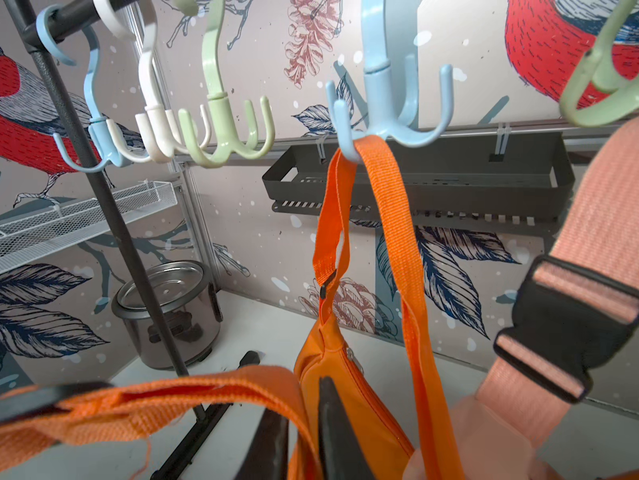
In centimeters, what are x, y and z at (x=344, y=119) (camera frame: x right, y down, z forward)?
(1.4, -6.5, 15.6)

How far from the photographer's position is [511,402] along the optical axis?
176 mm

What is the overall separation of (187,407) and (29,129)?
2.302 feet

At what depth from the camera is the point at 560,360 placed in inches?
5.79

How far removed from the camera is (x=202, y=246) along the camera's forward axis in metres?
0.84

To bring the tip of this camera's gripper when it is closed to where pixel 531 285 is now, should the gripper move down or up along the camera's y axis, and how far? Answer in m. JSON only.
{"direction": "up", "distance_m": 0.027}

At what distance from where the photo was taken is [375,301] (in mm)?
653

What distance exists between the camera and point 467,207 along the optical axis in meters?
0.33

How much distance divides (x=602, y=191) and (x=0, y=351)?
33.54 inches

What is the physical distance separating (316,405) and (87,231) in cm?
56.1

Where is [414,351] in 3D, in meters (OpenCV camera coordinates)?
(0.057, 0.063, 0.167)

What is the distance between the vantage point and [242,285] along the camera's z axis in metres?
0.86

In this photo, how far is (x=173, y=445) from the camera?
0.46 meters

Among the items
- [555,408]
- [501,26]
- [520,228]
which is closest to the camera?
[555,408]

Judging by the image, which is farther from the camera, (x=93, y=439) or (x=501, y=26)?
(x=501, y=26)

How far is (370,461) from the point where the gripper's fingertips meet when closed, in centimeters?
25.4

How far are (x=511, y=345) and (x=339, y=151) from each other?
14.6 cm

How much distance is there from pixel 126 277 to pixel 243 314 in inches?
12.48

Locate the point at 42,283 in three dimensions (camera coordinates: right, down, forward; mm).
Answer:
(-578, 83, 524)

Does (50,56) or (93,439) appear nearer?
(93,439)

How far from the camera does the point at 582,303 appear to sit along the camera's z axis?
13.9 centimetres

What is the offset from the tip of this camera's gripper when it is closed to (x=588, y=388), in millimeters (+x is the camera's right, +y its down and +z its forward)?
(138, 19, 46)

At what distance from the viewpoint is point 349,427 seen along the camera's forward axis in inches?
2.84

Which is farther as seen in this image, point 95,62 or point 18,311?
point 18,311

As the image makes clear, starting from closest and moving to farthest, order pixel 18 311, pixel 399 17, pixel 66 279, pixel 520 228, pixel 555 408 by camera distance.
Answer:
pixel 555 408, pixel 520 228, pixel 399 17, pixel 18 311, pixel 66 279

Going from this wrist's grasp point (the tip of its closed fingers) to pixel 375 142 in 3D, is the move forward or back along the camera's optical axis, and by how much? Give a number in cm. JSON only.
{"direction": "forward", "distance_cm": 6.3}

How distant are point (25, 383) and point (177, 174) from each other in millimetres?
532
